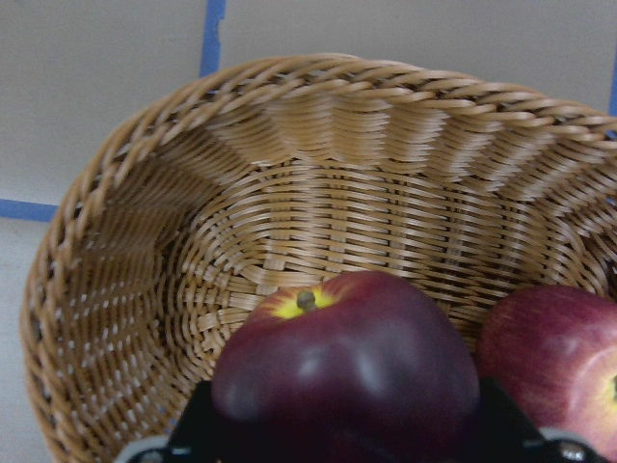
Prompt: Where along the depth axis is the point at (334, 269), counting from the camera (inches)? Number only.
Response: 9.4

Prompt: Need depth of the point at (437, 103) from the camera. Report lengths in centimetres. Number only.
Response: 18.0

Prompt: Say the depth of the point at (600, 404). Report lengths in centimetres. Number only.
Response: 18.5

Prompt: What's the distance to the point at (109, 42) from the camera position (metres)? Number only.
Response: 0.242

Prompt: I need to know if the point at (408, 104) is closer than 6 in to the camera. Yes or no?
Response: no

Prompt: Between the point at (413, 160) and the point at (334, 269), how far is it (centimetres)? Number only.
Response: 7.0

